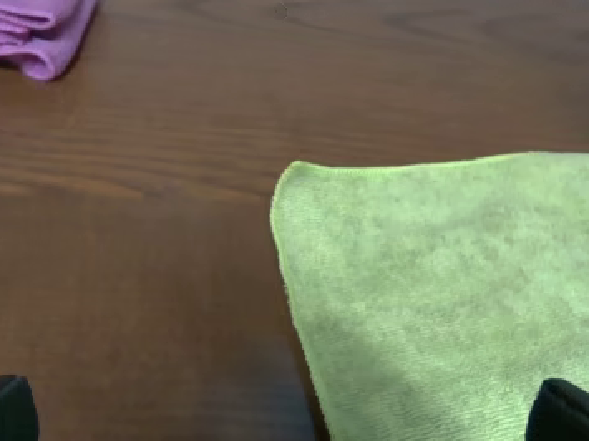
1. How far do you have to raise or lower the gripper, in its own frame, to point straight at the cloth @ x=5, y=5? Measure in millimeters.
up: 41
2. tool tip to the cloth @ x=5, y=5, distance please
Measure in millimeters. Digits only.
373
